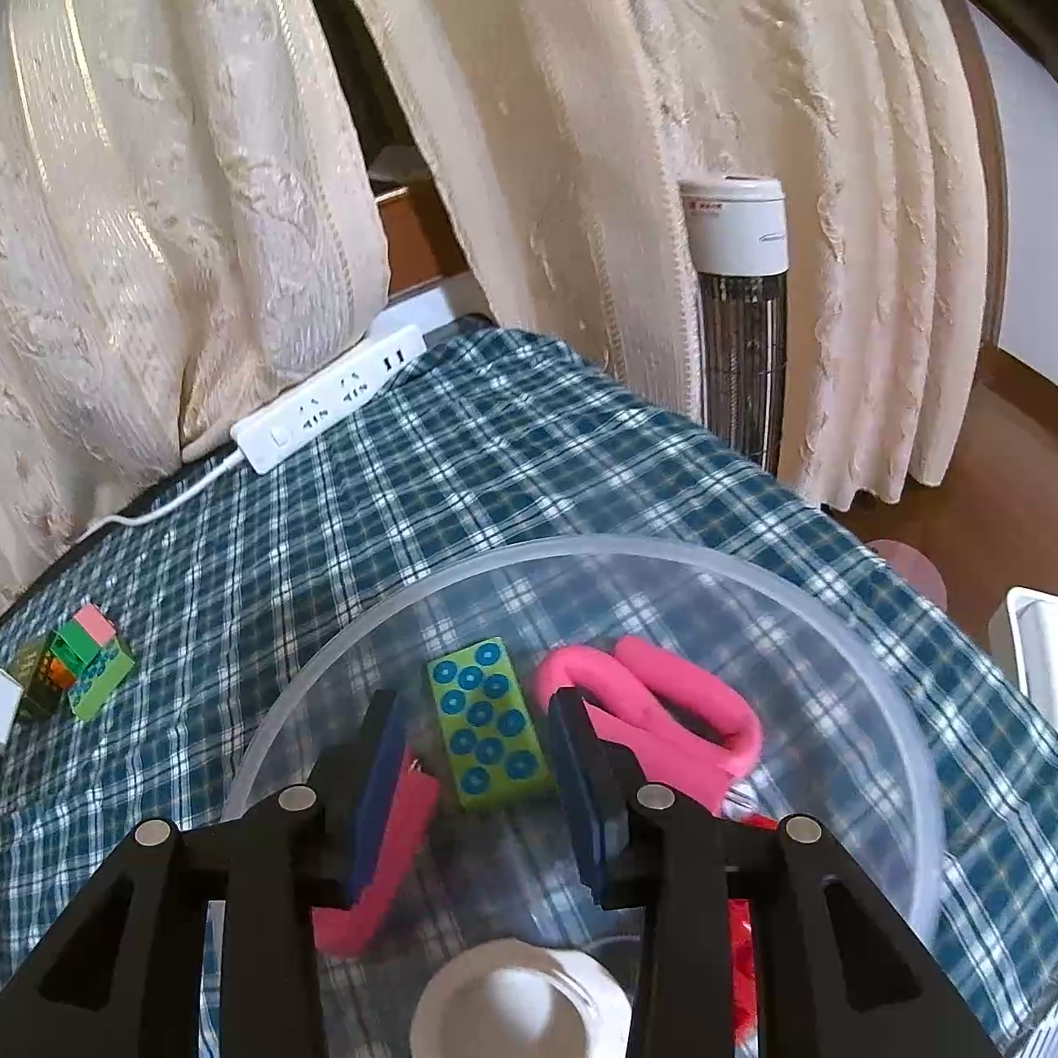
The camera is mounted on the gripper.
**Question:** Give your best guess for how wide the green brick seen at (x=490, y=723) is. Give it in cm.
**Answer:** approximately 3.1 cm

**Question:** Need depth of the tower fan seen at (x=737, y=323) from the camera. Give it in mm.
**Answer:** approximately 429 mm

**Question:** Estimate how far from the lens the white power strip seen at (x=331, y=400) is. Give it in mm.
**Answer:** approximately 395 mm

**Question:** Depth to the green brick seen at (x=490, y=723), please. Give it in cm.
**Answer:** approximately 16.6 cm

